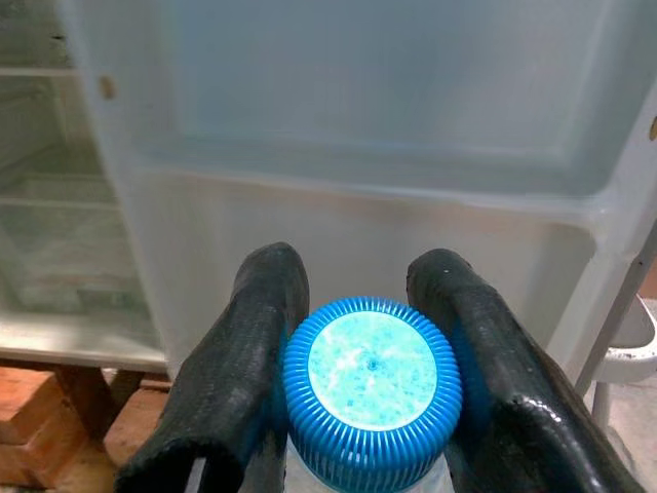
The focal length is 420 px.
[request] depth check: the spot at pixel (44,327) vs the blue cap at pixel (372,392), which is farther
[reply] spot at pixel (44,327)
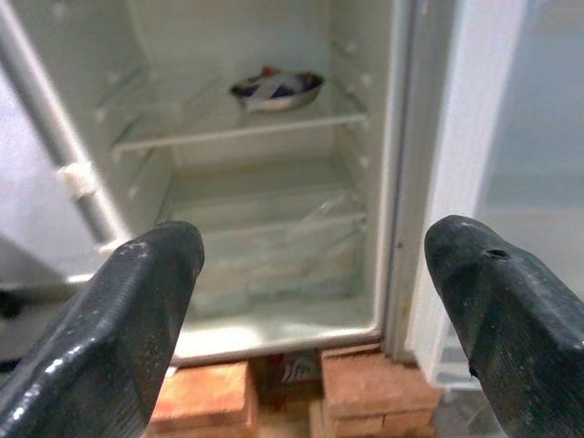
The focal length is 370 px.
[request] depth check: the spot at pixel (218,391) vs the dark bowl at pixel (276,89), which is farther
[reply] spot at pixel (218,391)
